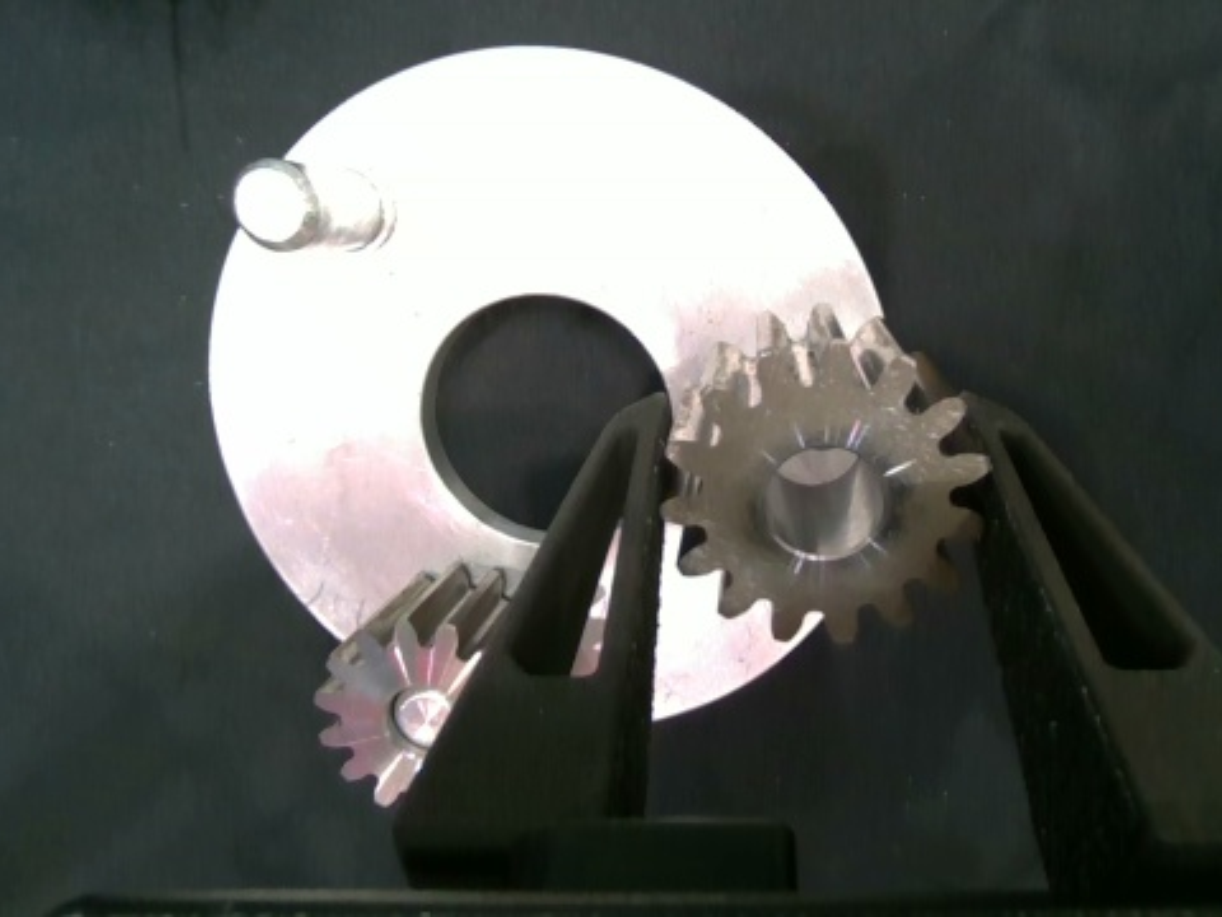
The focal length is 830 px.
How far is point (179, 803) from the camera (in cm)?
20.3
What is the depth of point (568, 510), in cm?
9.6
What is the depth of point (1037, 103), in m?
0.15
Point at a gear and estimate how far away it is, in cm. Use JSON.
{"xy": [866, 487], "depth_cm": 10.5}
